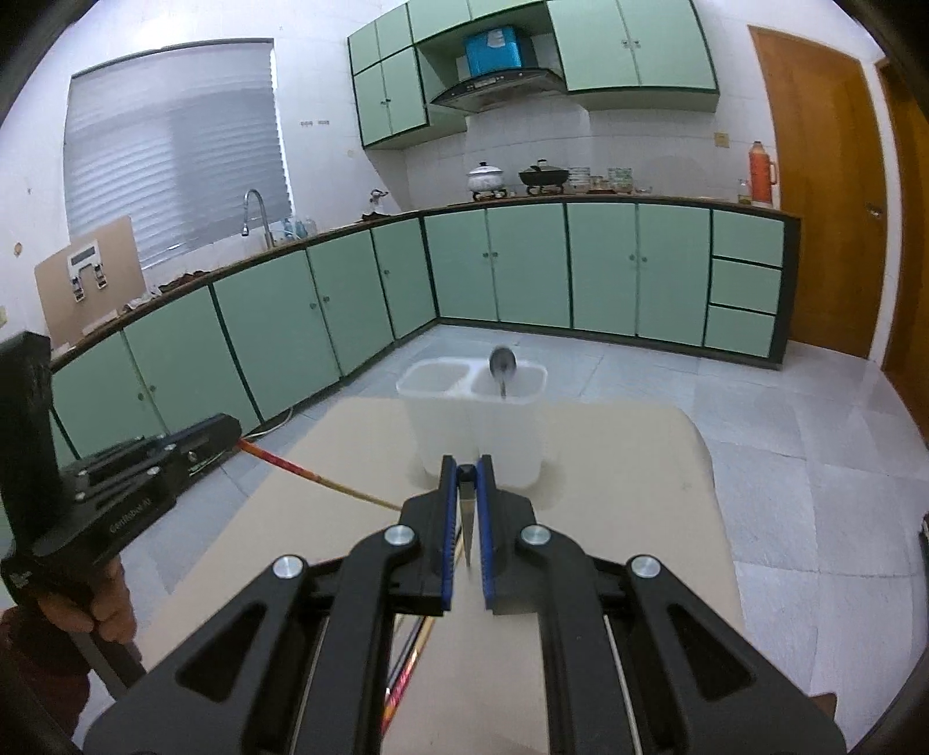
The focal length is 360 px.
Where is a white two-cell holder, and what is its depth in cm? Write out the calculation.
Pixel: (459, 415)
Edge pixels: (409, 418), (539, 425)
Size in the image = √((539 - 409)² + (425 - 418)²) = 130 px
Physical size ≈ 13.8 cm
Depth = focal length · physical size / size in the image = 360 · 13.8 / 130 = 38.2 cm
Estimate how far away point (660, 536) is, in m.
0.288
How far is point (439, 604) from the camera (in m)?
0.061
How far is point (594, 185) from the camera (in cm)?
157.3
